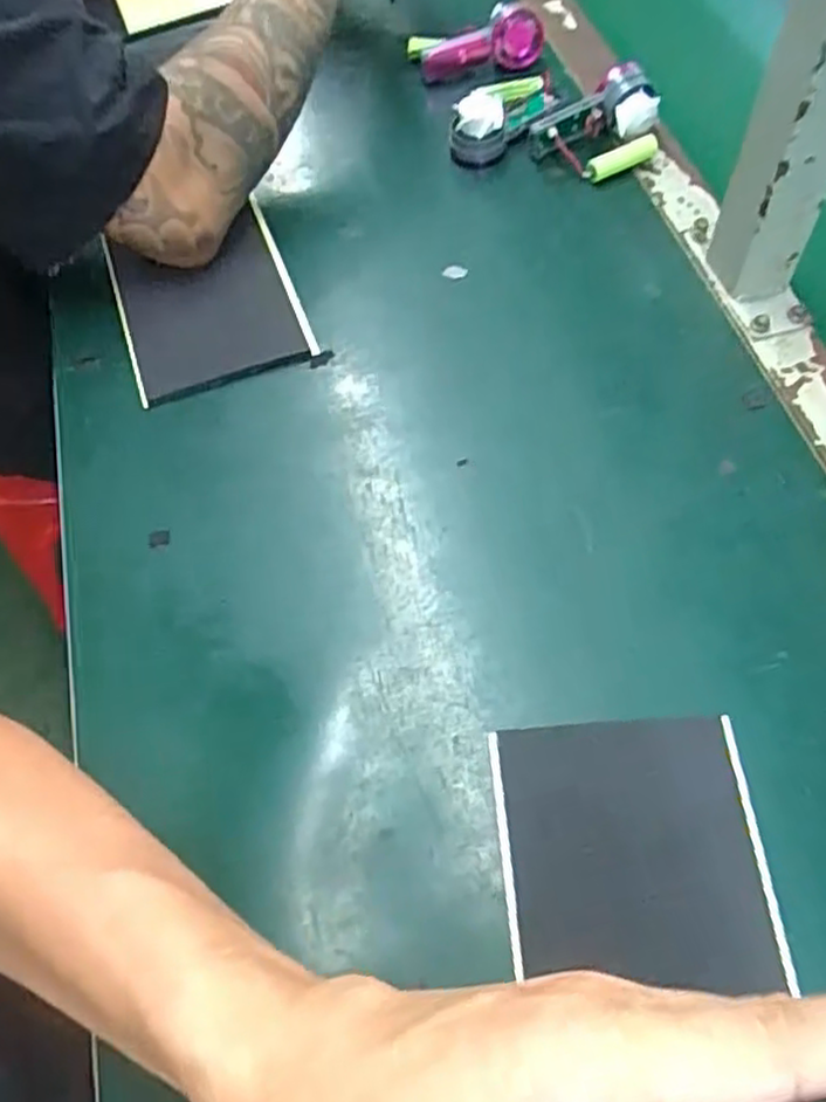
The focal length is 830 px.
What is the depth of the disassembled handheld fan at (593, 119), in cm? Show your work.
Edge pixels: (533, 159), (649, 80)
Real size ~ 9.4 cm
Size in the image = sqrt((649 - 533)**2 + (159 - 80)**2) = 140 px
Depth = focal length * real size / size in the image = 830 * 9.4 / 140 = 55.7 cm
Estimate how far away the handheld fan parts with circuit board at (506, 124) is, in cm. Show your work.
Edge pixels: (540, 75), (455, 162)
Real size ~ 8.5 cm
Size in the image = sqrt((540 - 455)**2 + (162 - 75)**2) = 122 px
Depth = focal length * real size / size in the image = 830 * 8.5 / 122 = 57.8 cm
